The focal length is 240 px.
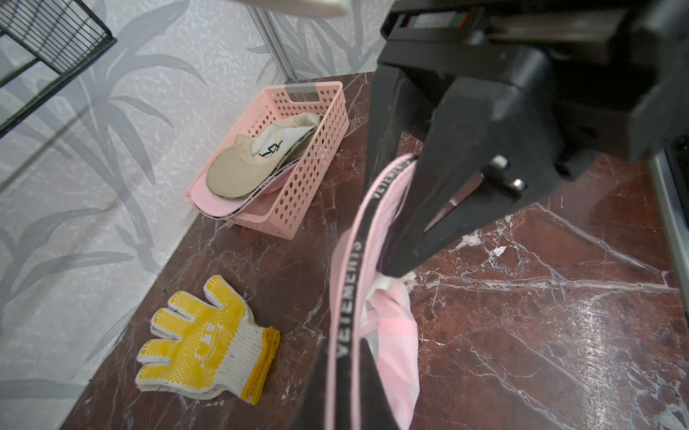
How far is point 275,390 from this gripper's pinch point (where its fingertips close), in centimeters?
26.9

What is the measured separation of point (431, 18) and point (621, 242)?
337 millimetres

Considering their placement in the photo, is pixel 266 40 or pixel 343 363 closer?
pixel 343 363

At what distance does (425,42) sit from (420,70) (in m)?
0.01

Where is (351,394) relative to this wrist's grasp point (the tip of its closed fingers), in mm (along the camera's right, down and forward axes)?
(2, -8, -34)

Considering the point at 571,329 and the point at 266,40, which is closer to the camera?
the point at 571,329

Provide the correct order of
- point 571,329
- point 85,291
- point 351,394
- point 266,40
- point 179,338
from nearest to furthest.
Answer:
point 351,394 < point 571,329 < point 179,338 < point 85,291 < point 266,40

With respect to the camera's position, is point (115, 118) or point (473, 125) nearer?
point (473, 125)

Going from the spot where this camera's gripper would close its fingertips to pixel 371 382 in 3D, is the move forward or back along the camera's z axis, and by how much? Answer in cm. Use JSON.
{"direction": "back", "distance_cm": 2.6}

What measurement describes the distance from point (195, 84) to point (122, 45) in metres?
0.13

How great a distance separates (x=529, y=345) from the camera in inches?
9.68

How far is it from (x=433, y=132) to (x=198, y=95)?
2.018 ft

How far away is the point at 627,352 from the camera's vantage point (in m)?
0.22

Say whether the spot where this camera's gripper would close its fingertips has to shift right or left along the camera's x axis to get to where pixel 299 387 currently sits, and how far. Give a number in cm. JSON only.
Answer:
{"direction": "left", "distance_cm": 5.3}

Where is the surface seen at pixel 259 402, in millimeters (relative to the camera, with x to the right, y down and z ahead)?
(-103, 219, 298)

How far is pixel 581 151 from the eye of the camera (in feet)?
0.29

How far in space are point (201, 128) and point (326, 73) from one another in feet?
1.27

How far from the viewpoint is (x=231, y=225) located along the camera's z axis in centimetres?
47.2

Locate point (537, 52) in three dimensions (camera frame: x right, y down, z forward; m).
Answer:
(0.053, -0.041, 0.066)

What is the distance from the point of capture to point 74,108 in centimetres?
37.4

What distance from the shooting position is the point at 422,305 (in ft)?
0.97

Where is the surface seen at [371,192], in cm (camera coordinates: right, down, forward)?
(1.0, -0.7, 8.7)

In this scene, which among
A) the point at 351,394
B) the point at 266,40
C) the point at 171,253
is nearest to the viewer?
the point at 351,394

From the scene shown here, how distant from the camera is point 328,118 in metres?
0.43

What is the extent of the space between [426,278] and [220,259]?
35.3cm

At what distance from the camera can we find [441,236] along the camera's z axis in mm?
113

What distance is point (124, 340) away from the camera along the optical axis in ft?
1.36
